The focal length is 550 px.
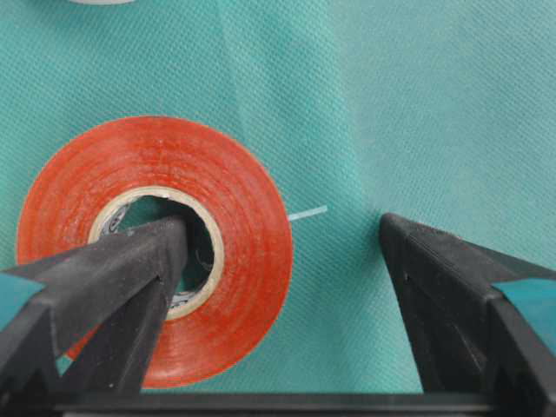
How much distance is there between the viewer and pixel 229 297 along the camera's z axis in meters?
0.151

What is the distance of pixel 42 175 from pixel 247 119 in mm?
60

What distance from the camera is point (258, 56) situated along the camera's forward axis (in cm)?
16.4

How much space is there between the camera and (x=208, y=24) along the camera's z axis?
0.163 m

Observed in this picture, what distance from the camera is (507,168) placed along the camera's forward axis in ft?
0.575

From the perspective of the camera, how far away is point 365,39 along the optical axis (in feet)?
0.550

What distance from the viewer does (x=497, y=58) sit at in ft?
0.562

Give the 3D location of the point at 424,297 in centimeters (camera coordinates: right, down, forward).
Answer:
(3.9, 2.3, 13.7)

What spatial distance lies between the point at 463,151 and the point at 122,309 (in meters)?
0.113

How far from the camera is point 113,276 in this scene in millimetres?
116

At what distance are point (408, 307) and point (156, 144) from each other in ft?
0.253

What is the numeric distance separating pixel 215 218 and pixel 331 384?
2.74 inches

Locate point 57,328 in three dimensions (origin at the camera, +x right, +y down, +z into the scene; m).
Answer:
(-0.036, 0.021, 0.094)

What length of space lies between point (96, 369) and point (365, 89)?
0.109m

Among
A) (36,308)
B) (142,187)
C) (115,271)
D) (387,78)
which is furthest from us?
(387,78)

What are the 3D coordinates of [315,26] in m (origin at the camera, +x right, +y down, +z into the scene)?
(0.014, -0.053, 0.165)

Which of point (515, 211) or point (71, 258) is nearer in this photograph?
point (71, 258)

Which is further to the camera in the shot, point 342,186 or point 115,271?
point 342,186

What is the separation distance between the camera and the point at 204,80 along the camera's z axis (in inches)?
6.47

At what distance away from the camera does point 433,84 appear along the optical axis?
0.171 metres

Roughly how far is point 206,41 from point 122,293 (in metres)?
0.080

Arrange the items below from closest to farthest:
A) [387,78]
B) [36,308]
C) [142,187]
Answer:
1. [36,308]
2. [142,187]
3. [387,78]
